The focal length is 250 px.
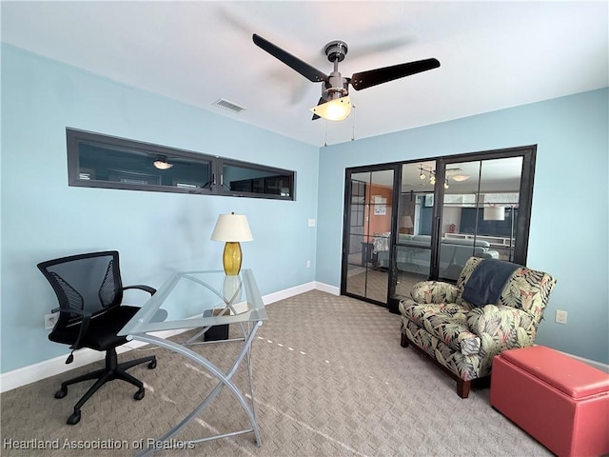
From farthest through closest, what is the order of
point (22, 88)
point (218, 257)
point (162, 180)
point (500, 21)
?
point (218, 257) > point (162, 180) > point (22, 88) > point (500, 21)

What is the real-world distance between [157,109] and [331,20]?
192 cm

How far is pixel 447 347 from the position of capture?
2018 millimetres

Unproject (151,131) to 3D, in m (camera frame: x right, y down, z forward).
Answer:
(-1.51, -0.96, 2.50)

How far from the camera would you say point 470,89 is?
228 cm

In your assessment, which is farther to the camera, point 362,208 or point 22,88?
point 362,208

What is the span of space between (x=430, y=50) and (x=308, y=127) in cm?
179

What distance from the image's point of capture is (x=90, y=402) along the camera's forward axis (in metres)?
1.79

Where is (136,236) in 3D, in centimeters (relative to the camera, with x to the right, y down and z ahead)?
(-163, 8, 245)

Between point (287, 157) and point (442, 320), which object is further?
point (287, 157)

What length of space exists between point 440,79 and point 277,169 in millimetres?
2276

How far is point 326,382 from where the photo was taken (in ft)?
6.75

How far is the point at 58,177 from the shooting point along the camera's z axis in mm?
2035

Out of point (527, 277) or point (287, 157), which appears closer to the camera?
point (527, 277)

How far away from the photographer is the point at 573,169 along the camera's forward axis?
7.63 feet

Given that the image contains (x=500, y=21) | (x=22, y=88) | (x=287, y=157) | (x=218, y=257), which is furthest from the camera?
(x=287, y=157)

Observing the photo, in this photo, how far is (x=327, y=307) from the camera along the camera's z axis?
3689 millimetres

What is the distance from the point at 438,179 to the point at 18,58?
404 centimetres

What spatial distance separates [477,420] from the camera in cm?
169

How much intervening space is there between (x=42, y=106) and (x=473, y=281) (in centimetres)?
394

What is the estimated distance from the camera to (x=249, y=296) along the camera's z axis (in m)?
1.82

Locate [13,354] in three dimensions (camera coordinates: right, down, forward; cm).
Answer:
(-220, 95, 191)

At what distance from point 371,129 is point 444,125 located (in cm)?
87
